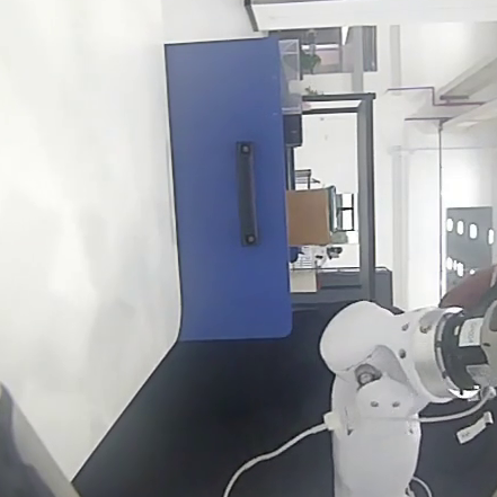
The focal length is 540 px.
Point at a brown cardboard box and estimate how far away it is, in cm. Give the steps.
Position in the image: (307, 210)
Endpoints: (307, 190), (309, 244)
Apparent size = sqrt((309 - 307)^2 + (244 - 190)^2) = 54 px
Real size: about 8.1 cm
Distance from the camera = focal length * real size / apparent size = 540 * 8.1 / 54 = 81.0 cm
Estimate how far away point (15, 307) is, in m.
0.324
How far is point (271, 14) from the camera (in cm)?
643.2
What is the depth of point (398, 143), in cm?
773.4
